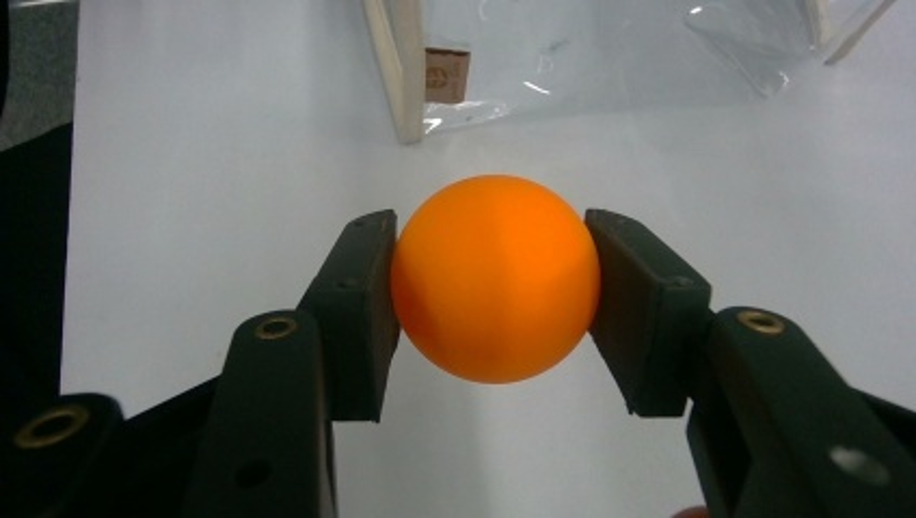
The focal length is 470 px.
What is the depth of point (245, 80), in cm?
24.2
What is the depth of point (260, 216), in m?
0.223
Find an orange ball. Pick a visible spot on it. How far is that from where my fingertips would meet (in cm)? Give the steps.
Where the fingertips would meet: pixel (494, 286), depth ~ 11.2 cm
Orange ball: pixel (495, 279), depth ~ 8.6 cm
Forward = object depth - fingertip depth = 8.6 - 11.2 = -2.6 cm
Right of the fingertips ~ -0.2 cm
Down from the fingertips ~ -0.3 cm
Distance = sqrt(forward**2 + right**2 + down**2) = sqrt((-2.6)**2 + (-0.2)**2 + (-0.3)**2) = 2.6 cm
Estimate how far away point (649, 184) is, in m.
0.226
